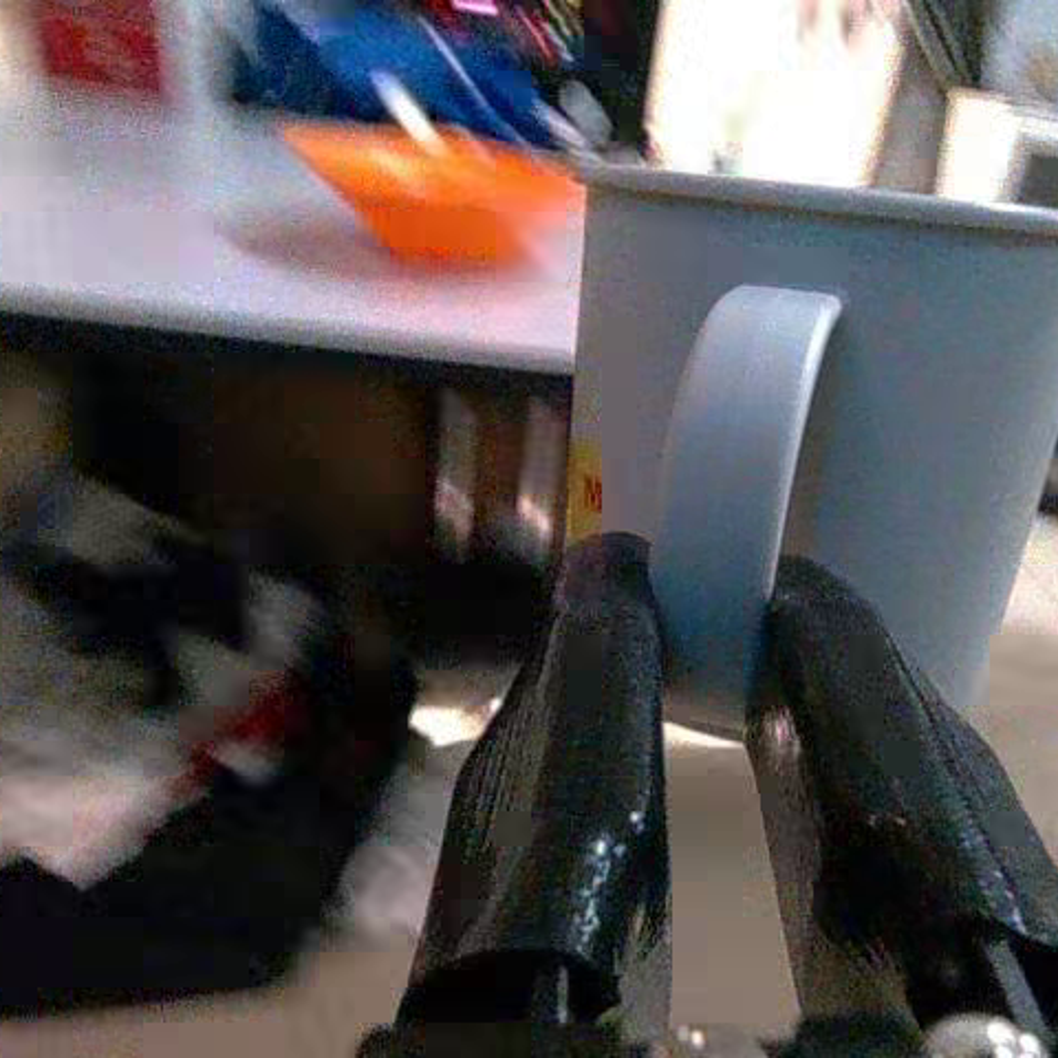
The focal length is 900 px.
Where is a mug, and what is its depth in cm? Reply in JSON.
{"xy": [884, 320], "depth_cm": 10.3}
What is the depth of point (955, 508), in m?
0.116
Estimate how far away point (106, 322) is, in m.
0.411
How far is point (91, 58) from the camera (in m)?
0.985
